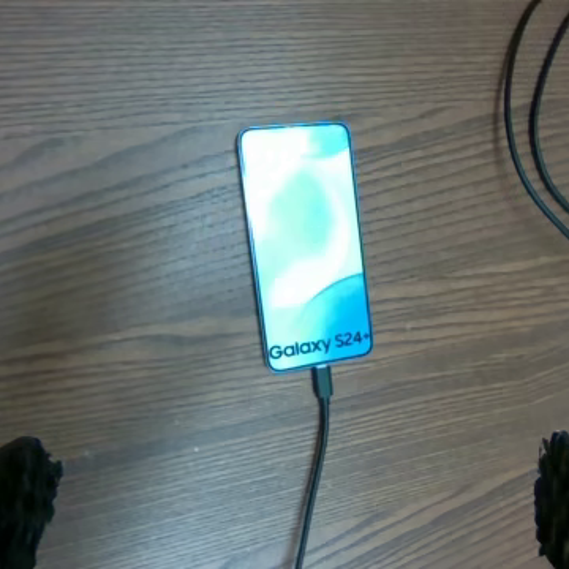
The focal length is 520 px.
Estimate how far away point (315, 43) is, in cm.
33.9
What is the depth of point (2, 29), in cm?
28.8
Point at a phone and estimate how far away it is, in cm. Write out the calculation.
Position in the image: (297, 174)
Endpoints: (292, 126), (319, 363)
Size in pixels = sqrt((319 - 292)**2 + (363 - 126)**2) = 239 px
Real size ~ 15.6 cm
Depth = focal length * real size / size in pixels = 520 * 15.6 / 239 = 33.9 cm
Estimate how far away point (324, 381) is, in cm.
34.9
